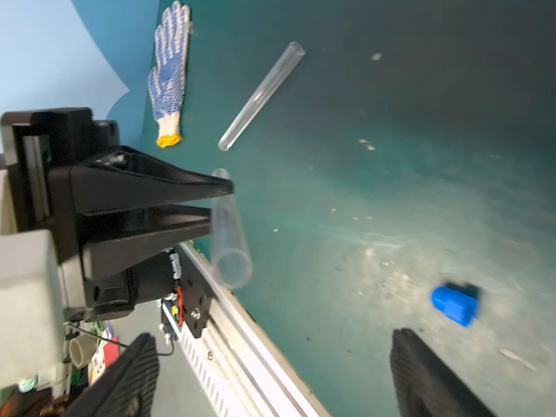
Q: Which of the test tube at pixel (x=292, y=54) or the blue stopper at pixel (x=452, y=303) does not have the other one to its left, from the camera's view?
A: The test tube
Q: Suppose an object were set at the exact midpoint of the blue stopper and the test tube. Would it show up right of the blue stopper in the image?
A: No
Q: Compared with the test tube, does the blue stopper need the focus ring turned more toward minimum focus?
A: Yes
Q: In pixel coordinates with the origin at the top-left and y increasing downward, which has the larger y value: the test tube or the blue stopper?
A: The blue stopper
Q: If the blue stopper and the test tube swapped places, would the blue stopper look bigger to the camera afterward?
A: No
